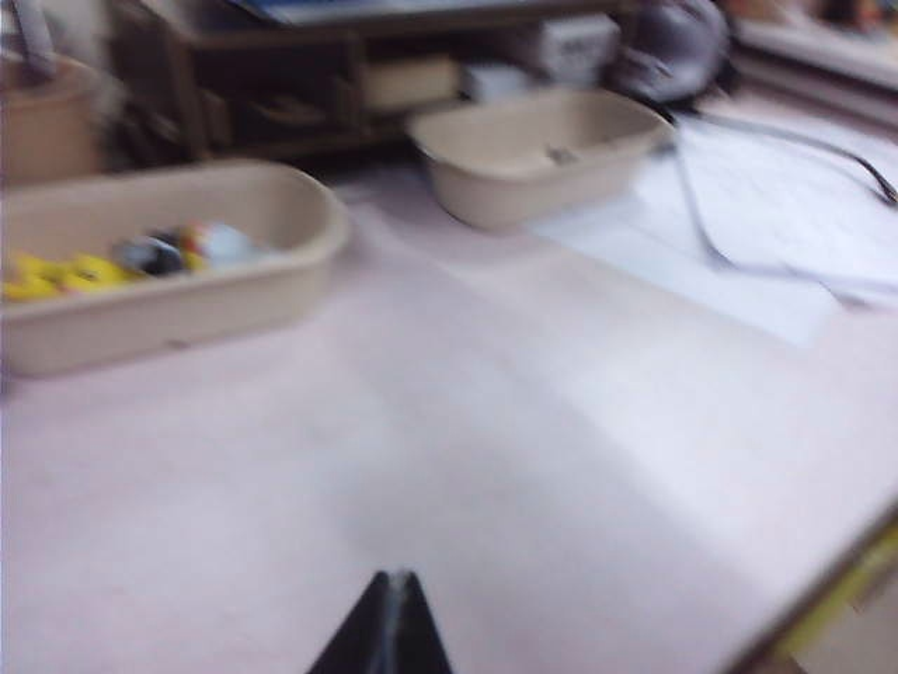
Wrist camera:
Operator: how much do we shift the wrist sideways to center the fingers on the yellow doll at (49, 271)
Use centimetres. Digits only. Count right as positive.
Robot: -19.3
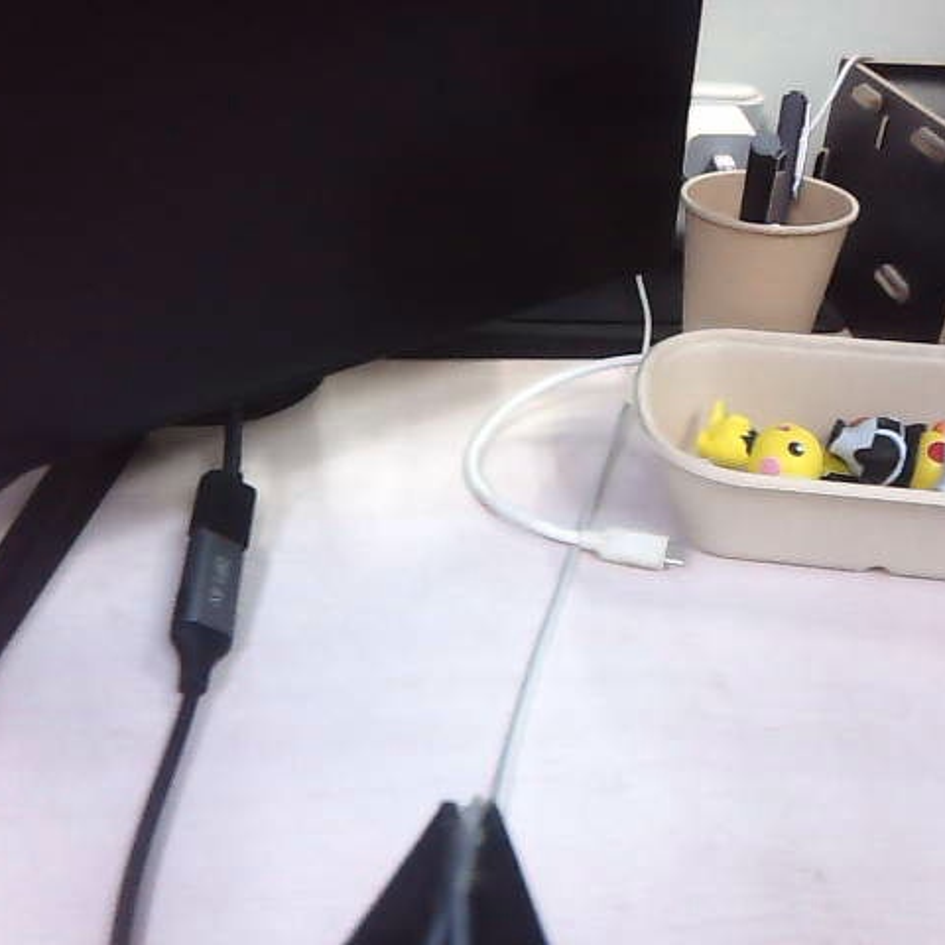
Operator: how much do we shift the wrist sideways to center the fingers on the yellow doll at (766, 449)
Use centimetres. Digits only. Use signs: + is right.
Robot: 8.6
